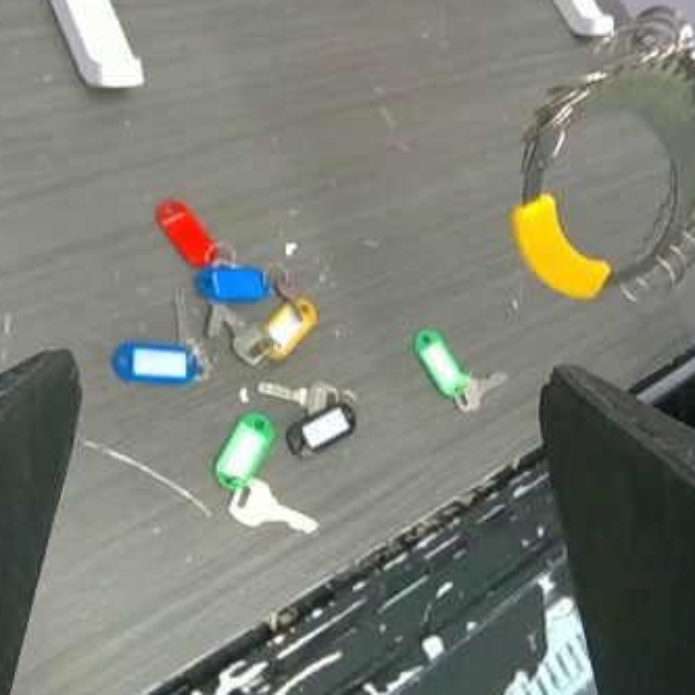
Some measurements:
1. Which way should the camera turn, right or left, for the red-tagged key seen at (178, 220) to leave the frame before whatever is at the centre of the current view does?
Right.
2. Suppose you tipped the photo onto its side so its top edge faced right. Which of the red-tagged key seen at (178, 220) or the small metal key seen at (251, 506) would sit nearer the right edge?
The red-tagged key.
